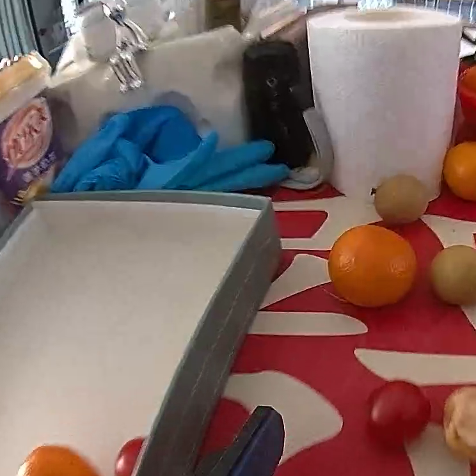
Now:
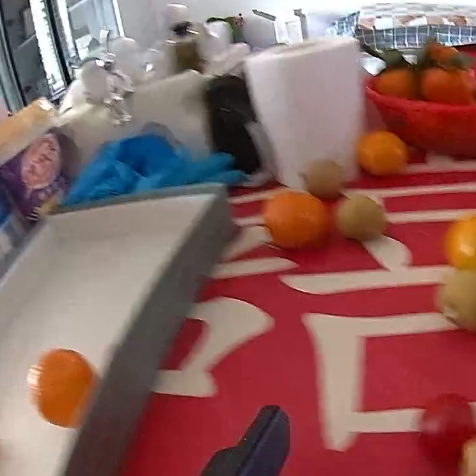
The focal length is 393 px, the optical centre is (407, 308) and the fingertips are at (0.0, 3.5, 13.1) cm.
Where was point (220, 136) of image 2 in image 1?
[259, 117]
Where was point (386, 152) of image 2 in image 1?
out of view
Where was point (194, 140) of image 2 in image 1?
[226, 120]
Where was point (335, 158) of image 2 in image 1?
[416, 171]
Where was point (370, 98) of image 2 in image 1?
[461, 97]
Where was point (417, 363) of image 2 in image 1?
out of view
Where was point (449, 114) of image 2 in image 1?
out of view
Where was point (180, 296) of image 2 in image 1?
[218, 363]
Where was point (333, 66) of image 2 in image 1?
[425, 51]
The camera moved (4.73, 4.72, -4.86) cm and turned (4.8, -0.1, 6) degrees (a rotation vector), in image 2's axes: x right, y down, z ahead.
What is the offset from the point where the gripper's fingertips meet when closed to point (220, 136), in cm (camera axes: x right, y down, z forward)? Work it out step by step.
Same point in image 1: (259, 117)
Lens distortion: too large to triangulate
Depth by eye ≈ 25.8 cm
Right of the camera ≈ -14.4 cm
Down from the camera ≈ -13.3 cm
From the fingertips = (right, down, depth) - fingertips = (-14.4, -13.3, 25.8) - (0.0, 3.5, 13.1) = (-14.4, -16.8, 12.7) cm
Would the fingertips close on that exact spot? no
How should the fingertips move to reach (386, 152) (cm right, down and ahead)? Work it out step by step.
Same point in image 1: out of view, so can't triangulate
Depth by eye ≈ 24.9 cm
Right of the camera ≈ -1.4 cm
Down from the camera ≈ -10.5 cm
From the fingertips = (right, down, depth) - fingertips = (-1.4, -10.5, 24.9) - (0.0, 3.5, 13.1) = (-1.4, -14.0, 11.8) cm
Would the fingertips close on that exact spot? no
